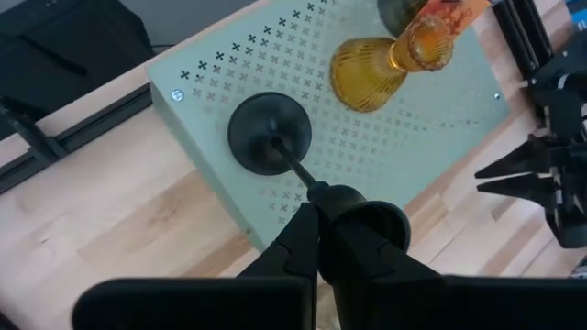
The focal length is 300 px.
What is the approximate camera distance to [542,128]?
23.23 inches

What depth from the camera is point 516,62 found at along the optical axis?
0.57 m

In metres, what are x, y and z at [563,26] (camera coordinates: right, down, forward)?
(0.554, -0.293, 0.609)

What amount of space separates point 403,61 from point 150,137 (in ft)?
0.98

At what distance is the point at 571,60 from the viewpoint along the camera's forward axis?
1.879ft

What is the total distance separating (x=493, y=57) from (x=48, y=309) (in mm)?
779

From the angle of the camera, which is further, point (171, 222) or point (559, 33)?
point (559, 33)

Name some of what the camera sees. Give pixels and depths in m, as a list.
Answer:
- mint-green rack [439,137]: 0.319 m
- amber holder [372,68]: 0.248 m
- black holder [269,133]: 0.235 m

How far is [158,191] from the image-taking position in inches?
14.45

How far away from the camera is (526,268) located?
588 millimetres

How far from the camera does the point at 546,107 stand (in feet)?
1.03

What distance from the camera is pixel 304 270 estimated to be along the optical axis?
61mm

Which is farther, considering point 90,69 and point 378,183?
point 90,69

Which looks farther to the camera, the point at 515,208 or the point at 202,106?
the point at 515,208

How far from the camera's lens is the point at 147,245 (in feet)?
1.20

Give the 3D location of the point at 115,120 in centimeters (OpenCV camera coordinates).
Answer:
(-20.7, -5.4, 33.9)

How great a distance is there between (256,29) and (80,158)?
0.25 metres

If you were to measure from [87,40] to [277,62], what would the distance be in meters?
0.60
